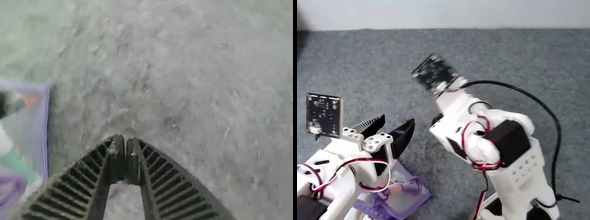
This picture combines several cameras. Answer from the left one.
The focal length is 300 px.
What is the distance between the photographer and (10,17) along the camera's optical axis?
34.1 centimetres

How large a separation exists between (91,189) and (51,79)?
0.251 m

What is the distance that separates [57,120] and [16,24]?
121mm

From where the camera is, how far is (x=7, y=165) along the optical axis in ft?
1.003

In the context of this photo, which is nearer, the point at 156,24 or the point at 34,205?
the point at 34,205

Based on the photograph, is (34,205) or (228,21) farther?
(228,21)

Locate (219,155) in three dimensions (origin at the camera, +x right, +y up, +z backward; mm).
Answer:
(79, -49, -326)

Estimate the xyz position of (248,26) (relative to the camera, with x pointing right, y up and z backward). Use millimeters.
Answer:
(122, 100, -356)

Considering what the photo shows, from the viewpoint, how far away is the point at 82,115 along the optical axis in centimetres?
32.6

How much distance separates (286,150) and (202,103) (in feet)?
0.340

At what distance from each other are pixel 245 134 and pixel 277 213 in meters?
0.085

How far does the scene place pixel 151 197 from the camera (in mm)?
100

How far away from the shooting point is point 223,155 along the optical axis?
326 mm

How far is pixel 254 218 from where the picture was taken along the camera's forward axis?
31.6 centimetres

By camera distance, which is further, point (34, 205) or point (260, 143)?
point (260, 143)

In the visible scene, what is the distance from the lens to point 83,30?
343mm

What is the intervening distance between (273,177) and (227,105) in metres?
0.091

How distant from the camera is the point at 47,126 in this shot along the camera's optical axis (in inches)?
12.64

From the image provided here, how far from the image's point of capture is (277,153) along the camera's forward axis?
0.330 m

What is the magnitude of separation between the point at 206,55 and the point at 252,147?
0.115m

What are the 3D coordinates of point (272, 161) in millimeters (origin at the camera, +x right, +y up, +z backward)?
(137, -55, -328)
